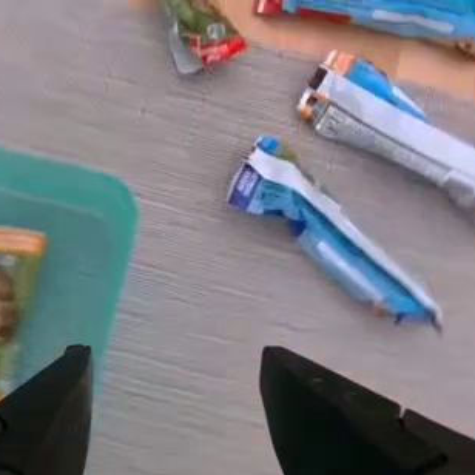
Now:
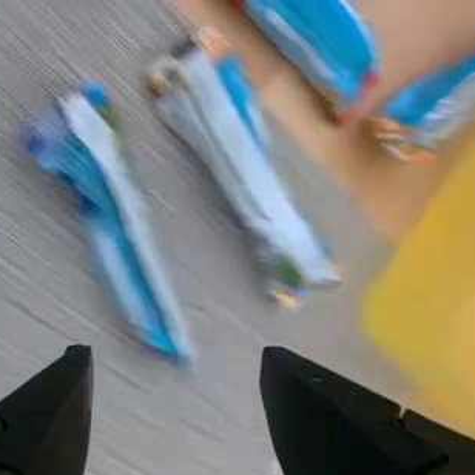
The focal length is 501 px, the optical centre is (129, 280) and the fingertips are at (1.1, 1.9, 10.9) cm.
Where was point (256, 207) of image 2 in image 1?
[438, 164]
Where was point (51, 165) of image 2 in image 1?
[257, 209]
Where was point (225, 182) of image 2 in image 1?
[401, 157]
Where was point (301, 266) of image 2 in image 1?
out of view
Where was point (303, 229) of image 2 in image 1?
out of view
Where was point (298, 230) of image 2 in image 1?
out of view
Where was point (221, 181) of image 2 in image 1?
[396, 158]
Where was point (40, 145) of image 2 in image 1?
[243, 198]
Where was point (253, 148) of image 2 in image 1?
[410, 119]
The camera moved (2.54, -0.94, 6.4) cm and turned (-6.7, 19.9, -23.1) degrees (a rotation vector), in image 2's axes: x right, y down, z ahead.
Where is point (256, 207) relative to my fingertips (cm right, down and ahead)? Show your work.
Match in image 1: (438, 164)
Lens distortion: small, but the shift is too small to rely on once the turn is undone
Depth: about 23.1 cm
Right of the camera = (x - centre x) * depth / focal length = (256 - 129) * 23.1 / 501 = 5.9 cm
Down from the camera = (y - centre y) * depth / focal length = (207 - 280) * 23.1 / 501 = -3.4 cm
Offset = (right, down, depth) - fingertips = (5.9, -3.4, 23.1) - (1.1, 1.9, 10.9) = (4.8, -5.3, 12.2) cm
Between the fingers? no
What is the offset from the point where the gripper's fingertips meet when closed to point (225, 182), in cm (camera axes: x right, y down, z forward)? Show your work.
Match in image 1: (401, 157)
Lens distortion: small, but the shift is too small to rely on once the turn is undone
Depth: about 23.0 cm
Right of the camera = (x - centre x) * depth / focal length = (225 - 129) * 23.0 / 501 = 4.4 cm
Down from the camera = (y - centre y) * depth / focal length = (182 - 280) * 23.0 / 501 = -4.5 cm
Offset = (right, down, depth) - fingertips = (4.4, -4.5, 23.0) - (1.1, 1.9, 10.9) = (3.3, -6.4, 12.1) cm
Between the fingers? no
